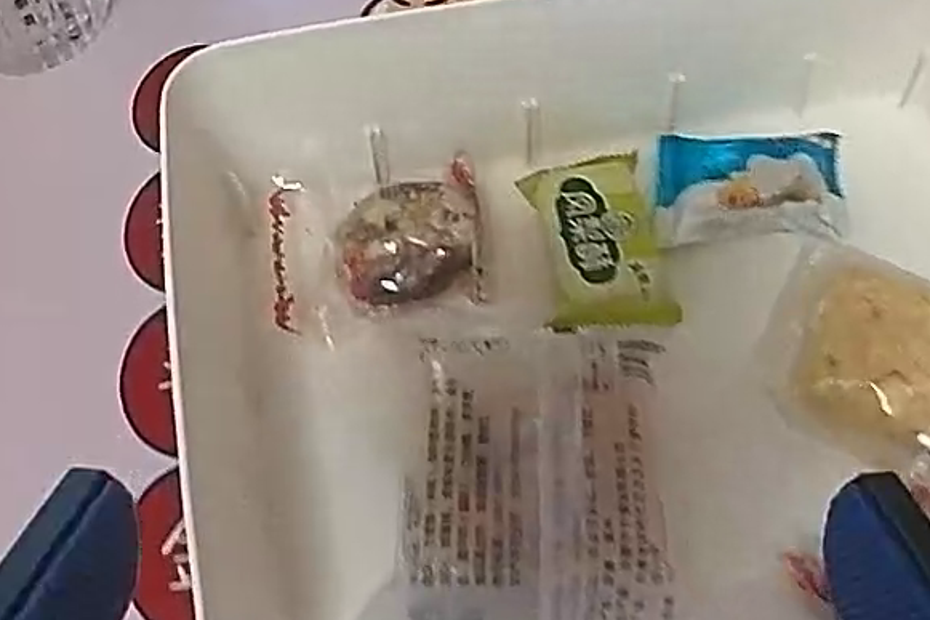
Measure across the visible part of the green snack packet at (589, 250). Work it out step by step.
True size ≈ 4.1 cm
Endpoints: (549, 260), (655, 235)
Size in the image = √((655 − 549)² + (260 − 235)²) = 109 px
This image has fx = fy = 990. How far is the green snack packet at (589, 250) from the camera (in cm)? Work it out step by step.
Depth = focal length × true size ÷ size in the image = 990 × 4.1 ÷ 109 = 37.2 cm
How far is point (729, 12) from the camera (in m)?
0.352
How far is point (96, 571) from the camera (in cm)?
9.8
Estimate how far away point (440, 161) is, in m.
0.384
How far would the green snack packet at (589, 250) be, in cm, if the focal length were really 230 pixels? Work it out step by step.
Depth = focal length × true size ÷ size in the image = 230 × 4.1 ÷ 109 = 8.7 cm
